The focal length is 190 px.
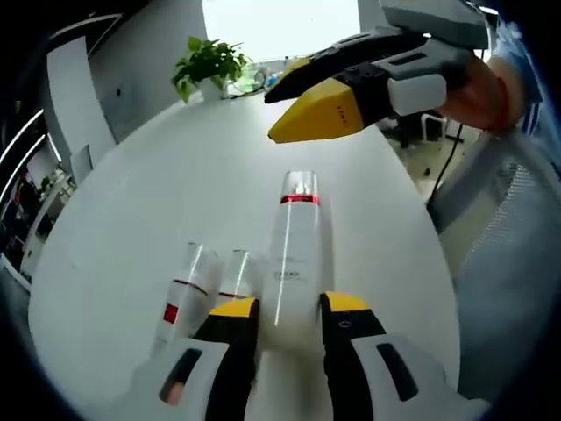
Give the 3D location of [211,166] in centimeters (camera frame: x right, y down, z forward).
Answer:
(-12.4, -7.6, 29.7)

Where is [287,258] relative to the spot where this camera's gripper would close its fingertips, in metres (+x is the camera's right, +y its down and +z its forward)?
(0.005, -0.017, 0.005)

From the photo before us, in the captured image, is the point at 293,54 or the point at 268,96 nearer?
the point at 268,96

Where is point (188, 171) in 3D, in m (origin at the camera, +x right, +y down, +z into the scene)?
(-0.171, -0.070, 0.299)

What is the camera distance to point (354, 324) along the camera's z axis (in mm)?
65

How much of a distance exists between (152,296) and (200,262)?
0.268ft

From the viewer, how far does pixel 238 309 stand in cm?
8.5

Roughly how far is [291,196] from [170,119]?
83.8 centimetres

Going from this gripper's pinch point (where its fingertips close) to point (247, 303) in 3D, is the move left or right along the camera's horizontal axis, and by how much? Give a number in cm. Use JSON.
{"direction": "left", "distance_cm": 1.8}

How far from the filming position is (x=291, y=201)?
16.5 centimetres

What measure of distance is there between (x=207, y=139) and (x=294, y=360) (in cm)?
43.6

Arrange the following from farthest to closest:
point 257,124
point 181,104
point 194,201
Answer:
point 181,104
point 257,124
point 194,201

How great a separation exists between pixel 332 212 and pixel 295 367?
157 mm

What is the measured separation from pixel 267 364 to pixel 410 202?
23.2 centimetres

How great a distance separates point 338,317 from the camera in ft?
0.240

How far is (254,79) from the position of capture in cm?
78.4

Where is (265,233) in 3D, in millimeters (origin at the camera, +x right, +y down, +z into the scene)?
(-19, 24, 191)

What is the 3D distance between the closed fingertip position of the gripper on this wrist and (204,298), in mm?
69

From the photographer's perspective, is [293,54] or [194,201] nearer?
[194,201]

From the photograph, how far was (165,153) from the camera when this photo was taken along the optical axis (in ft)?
1.259

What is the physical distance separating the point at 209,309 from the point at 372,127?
42.7 centimetres

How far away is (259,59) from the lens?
1.578 meters

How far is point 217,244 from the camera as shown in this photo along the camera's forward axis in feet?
0.613

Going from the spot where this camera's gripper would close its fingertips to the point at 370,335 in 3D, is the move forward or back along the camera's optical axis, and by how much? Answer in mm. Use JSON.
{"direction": "back", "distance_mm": 68}

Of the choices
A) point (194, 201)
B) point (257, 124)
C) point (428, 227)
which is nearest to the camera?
point (428, 227)

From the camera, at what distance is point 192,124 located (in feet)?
1.692
